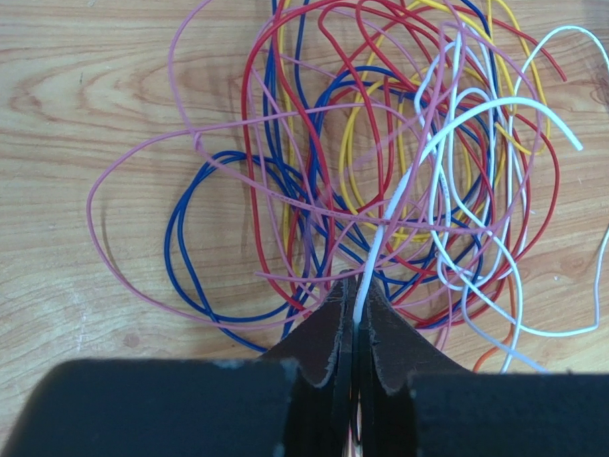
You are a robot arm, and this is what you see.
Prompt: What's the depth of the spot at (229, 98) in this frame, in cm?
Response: 18.5

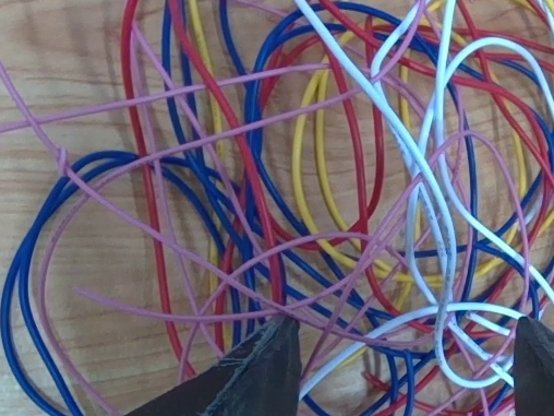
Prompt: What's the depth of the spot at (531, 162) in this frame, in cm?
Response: 21.2

